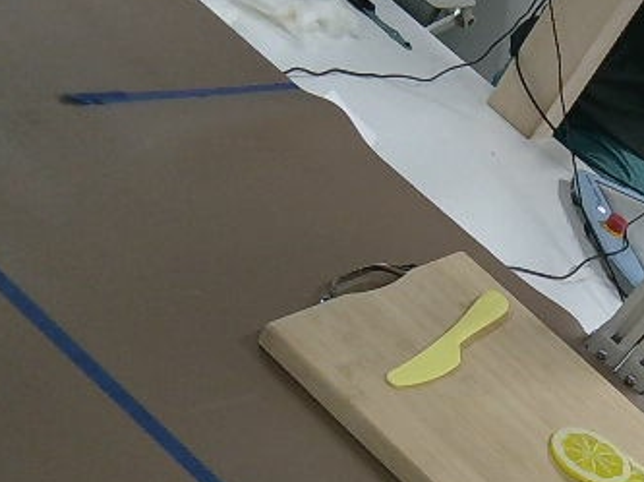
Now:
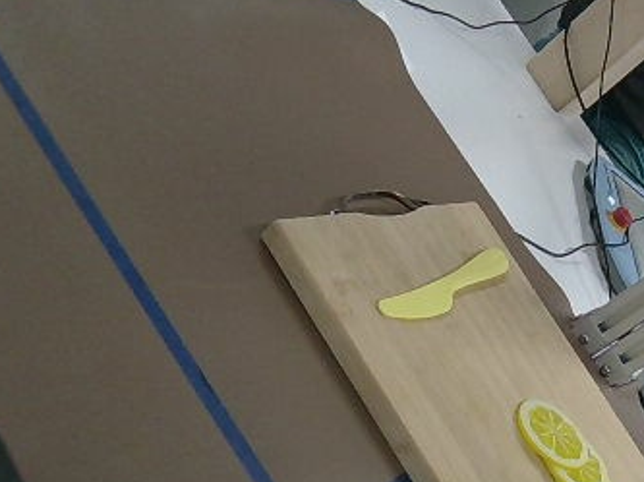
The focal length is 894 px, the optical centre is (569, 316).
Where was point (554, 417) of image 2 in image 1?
[588, 439]
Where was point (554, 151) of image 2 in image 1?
[534, 178]
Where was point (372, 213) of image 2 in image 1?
[362, 290]
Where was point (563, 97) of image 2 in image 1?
[531, 123]
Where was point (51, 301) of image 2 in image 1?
[68, 460]
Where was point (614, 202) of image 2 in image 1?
[604, 210]
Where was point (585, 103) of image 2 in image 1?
[552, 123]
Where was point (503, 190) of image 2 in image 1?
[493, 229]
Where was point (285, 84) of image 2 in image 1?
[249, 189]
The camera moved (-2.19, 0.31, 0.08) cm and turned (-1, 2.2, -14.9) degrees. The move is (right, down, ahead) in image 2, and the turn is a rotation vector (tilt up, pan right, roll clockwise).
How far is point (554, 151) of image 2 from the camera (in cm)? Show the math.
Same point in image 1: (534, 178)
Lens distortion: small
With the camera's turn undone = (534, 178) rotated by (1, -2.2, 14.9) degrees = (539, 153)
Disparity in x = 539 − 554 = -15 px
Pixels from centre = 539 − 569 = -30 px
Depth = (focal length × move right − pixels from centre × move ahead) ÷ disparity = (894 × (-2.19) − (-30) × 0.08) ÷ (-15) = (-1957.86 − (-2.4)) ÷ (-15) = -1955.46 ÷ (-15) = 130.4 cm
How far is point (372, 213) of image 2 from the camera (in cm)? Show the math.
Same point in image 1: (362, 290)
Lens distortion: small
With the camera's turn undone = (362, 290) rotated by (1, -2.2, 14.9) degrees = (341, 217)
Disparity in x = 341 − 372 = -31 px
Pixels from centre = 341 − 569 = -228 px
Depth = (focal length × move right − pixels from centre × move ahead) ÷ disparity = (894 × (-2.19) − (-228) × 0.08) ÷ (-31) = (-1957.86 − (-18.24)) ÷ (-31) = -1939.62 ÷ (-31) = 62.6 cm
